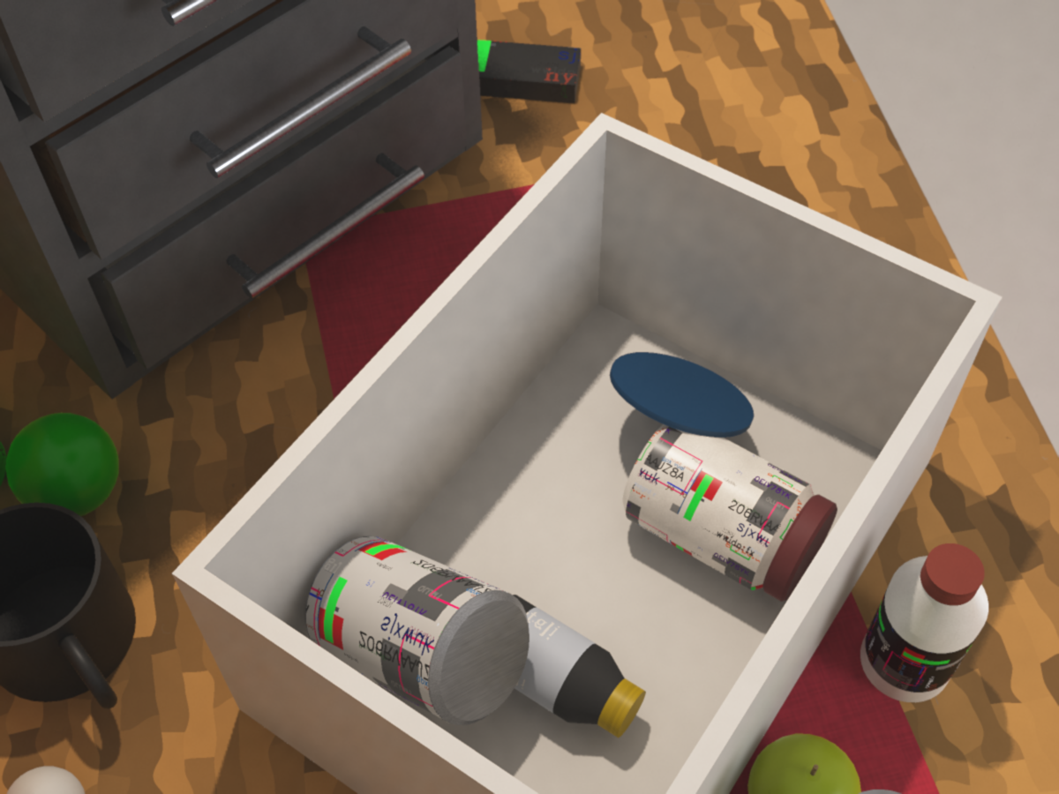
The depth of the jar near (728, 509) is 76.5 cm.
The estimated depth of the bottle near (575, 676) from the camera is 73.1 cm.
For the box near (529, 71) versus the spot at pixel (156, 338), the deeper object is the box near (529, 71).
The z-distance from the camera to the spot at pixel (780, 569) is 75.8 cm.
The vector from the bottle near (575, 676) to the jar near (728, 509) has a length of 13.1 cm.
